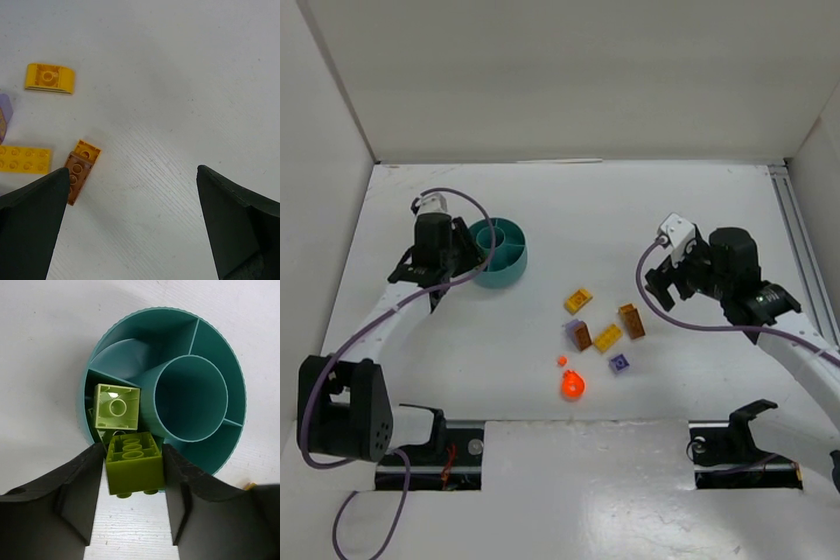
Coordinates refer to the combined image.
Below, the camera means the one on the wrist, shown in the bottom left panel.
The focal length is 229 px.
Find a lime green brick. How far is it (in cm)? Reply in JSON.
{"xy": [133, 462], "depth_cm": 12.2}
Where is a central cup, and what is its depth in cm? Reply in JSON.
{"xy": [190, 396], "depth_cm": 20.8}
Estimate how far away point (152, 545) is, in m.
0.284
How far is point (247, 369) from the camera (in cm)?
33.0
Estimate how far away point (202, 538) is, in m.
0.063
